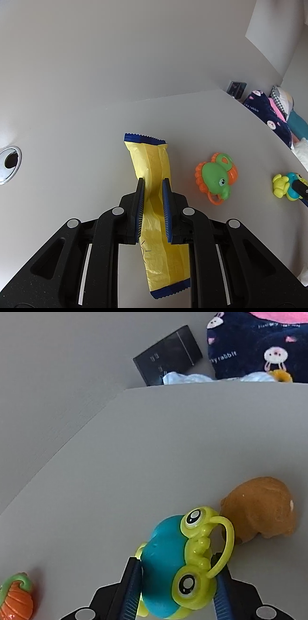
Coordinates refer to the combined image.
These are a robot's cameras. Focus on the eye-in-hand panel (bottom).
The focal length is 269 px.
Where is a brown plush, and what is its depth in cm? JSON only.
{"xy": [263, 509], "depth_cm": 13.5}
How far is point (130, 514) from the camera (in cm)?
21.6
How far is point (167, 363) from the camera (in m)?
0.48
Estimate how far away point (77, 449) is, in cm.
34.6
